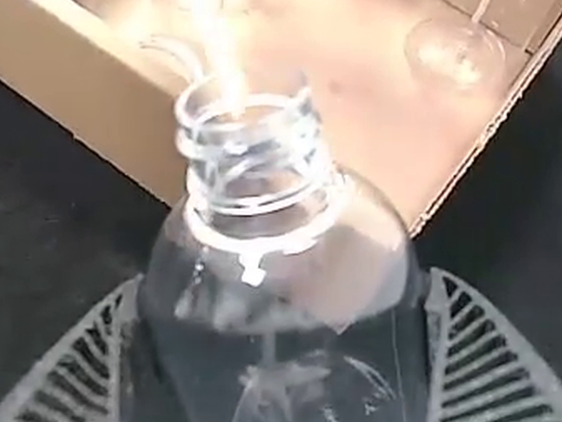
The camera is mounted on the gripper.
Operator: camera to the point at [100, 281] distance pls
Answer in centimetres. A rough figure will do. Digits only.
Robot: 21
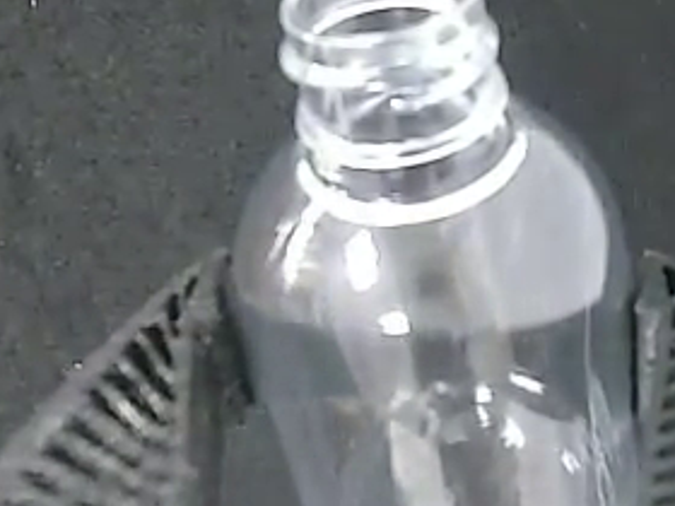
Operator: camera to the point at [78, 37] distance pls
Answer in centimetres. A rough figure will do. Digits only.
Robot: 24
